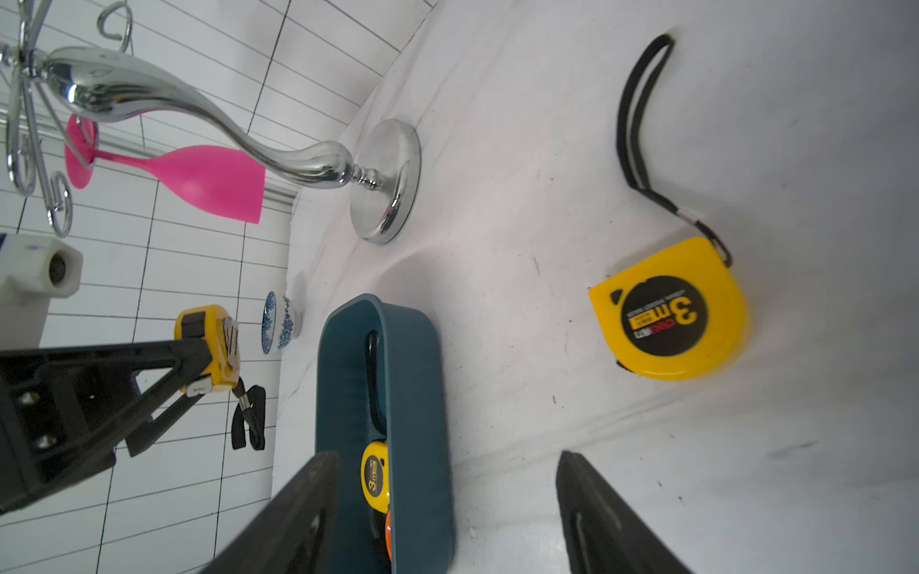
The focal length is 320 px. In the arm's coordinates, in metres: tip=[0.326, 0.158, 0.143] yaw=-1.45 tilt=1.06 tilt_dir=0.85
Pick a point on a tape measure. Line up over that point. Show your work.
Tape measure: pixel (671, 307)
Where the gripper would land: (629, 427)
Offset right in the picture ≈ 0.035 m
Offset up in the picture ≈ 0.053 m
Picture right, in the arm's axes = (cos(yaw), sin(yaw)) = (cos(-1.45), sin(-1.45)) = (0.121, -0.993)
Picture up, in the arm's axes = (-sin(yaw), cos(yaw)) = (0.993, 0.121)
Move = offset right · picture right + offset up · picture up = 0.035 · (0.121, -0.993) + 0.053 · (0.993, 0.121) = (0.057, -0.028) m
Target = tip + move = (0.326, 0.158) + (0.057, -0.028) = (0.383, 0.130) m
Length of the move = √(0.057² + (-0.028)²) = 0.064 m
Lined up before the move (within 0.02 m)? 0.064 ≥ 0.02, so no
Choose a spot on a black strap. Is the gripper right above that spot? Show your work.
Black strap: pixel (627, 132)
Where the gripper would land: (629, 427)
Offset right in the picture ≈ 0.021 m
Offset up in the picture ≈ 0.158 m
Picture right, in the arm's axes = (cos(yaw), sin(yaw)) = (cos(-1.45), sin(-1.45)) = (0.121, -0.993)
Picture up, in the arm's axes = (-sin(yaw), cos(yaw)) = (0.993, 0.121)
Move = offset right · picture right + offset up · picture up = 0.021 · (0.121, -0.993) + 0.158 · (0.993, 0.121) = (0.159, -0.002) m
Target = tip + move = (0.326, 0.158) + (0.159, -0.002) = (0.485, 0.156) m
Length of the move = √(0.159² + (-0.002)²) = 0.159 m
Lined up (within 0.02 m)? 0.159 ≥ 0.02, so no
